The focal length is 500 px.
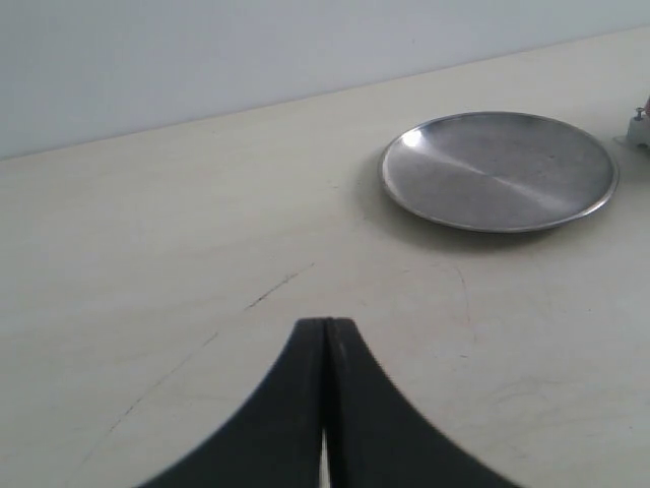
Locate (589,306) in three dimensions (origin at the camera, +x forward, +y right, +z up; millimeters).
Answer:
(330, 174, -55)

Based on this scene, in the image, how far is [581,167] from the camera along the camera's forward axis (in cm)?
44.3

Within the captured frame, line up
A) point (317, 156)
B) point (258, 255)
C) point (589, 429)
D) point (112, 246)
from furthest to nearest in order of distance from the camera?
1. point (317, 156)
2. point (112, 246)
3. point (258, 255)
4. point (589, 429)

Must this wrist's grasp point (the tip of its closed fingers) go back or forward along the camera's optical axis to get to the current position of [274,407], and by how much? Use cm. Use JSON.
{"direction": "back", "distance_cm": 4.1}

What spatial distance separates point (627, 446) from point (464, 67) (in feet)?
1.74

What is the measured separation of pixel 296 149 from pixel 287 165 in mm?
32

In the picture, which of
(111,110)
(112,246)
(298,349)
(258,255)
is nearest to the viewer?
(298,349)

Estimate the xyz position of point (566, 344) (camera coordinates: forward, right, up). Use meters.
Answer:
(0.309, 0.149, -0.075)

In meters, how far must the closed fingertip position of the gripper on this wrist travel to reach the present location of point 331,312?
0.24

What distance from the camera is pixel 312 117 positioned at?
61.9 cm

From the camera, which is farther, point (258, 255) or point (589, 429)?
point (258, 255)

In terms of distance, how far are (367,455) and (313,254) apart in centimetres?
34.4

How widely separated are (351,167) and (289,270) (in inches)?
6.25

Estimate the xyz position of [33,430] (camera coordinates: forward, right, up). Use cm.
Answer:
(31.1, -17.9, -12.9)

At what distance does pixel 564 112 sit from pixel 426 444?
55.0 cm

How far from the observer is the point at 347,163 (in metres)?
0.52

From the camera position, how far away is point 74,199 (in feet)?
1.75

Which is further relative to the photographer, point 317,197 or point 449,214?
point 317,197

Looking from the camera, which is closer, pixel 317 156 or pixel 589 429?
pixel 589 429

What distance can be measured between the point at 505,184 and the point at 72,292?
37.9 cm

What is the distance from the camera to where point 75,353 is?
358 mm

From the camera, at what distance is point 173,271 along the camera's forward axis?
414 mm

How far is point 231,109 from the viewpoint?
25.87 inches

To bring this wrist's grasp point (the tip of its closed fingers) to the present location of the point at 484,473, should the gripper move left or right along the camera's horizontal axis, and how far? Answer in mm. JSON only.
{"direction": "right", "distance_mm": 18}

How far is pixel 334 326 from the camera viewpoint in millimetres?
110

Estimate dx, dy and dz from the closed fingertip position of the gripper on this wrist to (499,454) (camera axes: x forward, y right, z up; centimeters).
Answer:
(14.2, 8.9, -8.9)

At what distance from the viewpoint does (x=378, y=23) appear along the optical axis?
2.075ft
